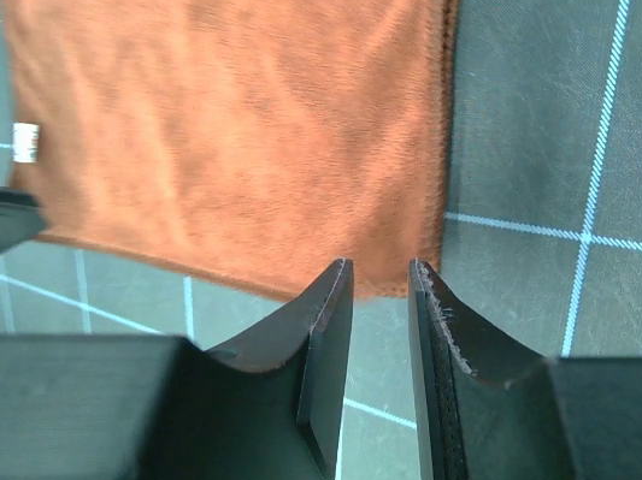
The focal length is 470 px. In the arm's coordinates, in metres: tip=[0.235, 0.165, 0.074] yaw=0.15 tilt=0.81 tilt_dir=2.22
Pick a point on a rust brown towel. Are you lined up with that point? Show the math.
Rust brown towel: at (234, 88)
Where the gripper would land if lowered straight down: (445, 234)
Offset right in the picture ≈ -0.109 m
Offset up in the picture ≈ 0.063 m
Picture right, in the arm's axes = (cos(yaw), sin(yaw)) = (cos(0.15), sin(0.15)) = (0.989, 0.149)
Picture up, in the arm's axes = (-sin(yaw), cos(yaw)) = (-0.149, 0.989)
Move = offset right × picture right + offset up × picture up = -0.109 × (0.989, 0.149) + 0.063 × (-0.149, 0.989) = (-0.117, 0.046) m
Goal = tip + move = (0.235, 0.165) + (-0.117, 0.046) = (0.118, 0.211) m
Distance to move = √((-0.117)² + 0.046²) = 0.126 m
Lined up (within 0.02 m)? 0.126 ≥ 0.02, so no
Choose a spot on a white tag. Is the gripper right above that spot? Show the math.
White tag: at (25, 131)
Where the gripper would land if lowered straight down: (445, 234)
Offset right in the picture ≈ -0.283 m
Offset up in the picture ≈ 0.041 m
Picture right, in the arm's axes = (cos(yaw), sin(yaw)) = (cos(0.15), sin(0.15)) = (0.989, 0.149)
Picture up, in the arm's axes = (-sin(yaw), cos(yaw)) = (-0.149, 0.989)
Move = offset right × picture right + offset up × picture up = -0.283 × (0.989, 0.149) + 0.041 × (-0.149, 0.989) = (-0.286, -0.002) m
Goal = tip + move = (0.235, 0.165) + (-0.286, -0.002) = (-0.051, 0.163) m
Distance to move = √((-0.286)² + (-0.002)²) = 0.286 m
Lined up (within 0.02 m)? 0.286 ≥ 0.02, so no
